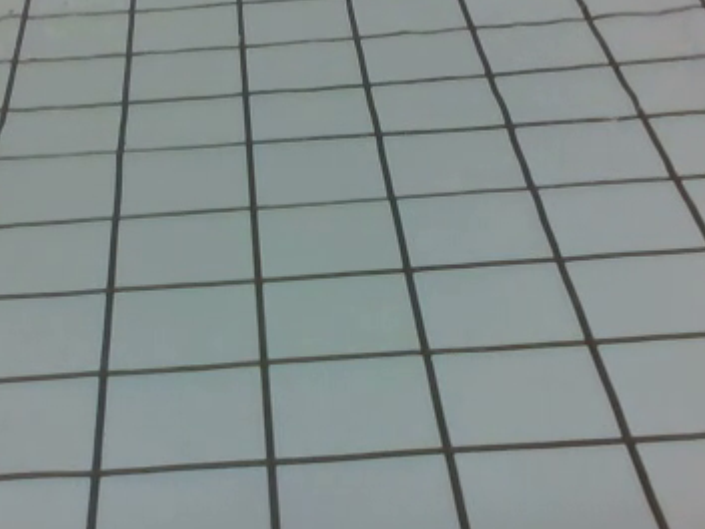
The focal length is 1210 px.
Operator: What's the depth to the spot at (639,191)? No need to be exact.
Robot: 38 cm
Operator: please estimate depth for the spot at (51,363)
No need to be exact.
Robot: 31 cm
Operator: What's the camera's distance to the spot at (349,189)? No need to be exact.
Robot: 38 cm
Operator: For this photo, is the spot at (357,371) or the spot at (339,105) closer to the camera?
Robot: The spot at (357,371)
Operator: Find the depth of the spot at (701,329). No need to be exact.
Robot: 33 cm
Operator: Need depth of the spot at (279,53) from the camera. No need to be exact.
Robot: 44 cm
